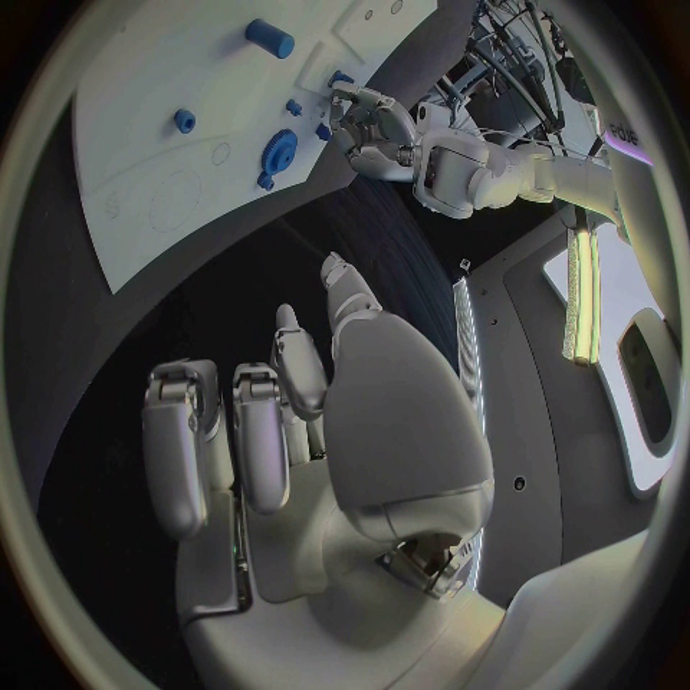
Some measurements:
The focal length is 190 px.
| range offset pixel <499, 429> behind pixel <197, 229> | 83.1 cm |
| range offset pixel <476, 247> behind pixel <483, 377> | 82.4 cm |
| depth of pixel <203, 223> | 19.9 cm |
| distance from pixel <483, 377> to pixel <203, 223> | 186.2 cm |
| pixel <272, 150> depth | 19.5 cm |
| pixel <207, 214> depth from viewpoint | 19.5 cm |
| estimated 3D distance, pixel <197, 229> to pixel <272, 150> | 13.2 cm |
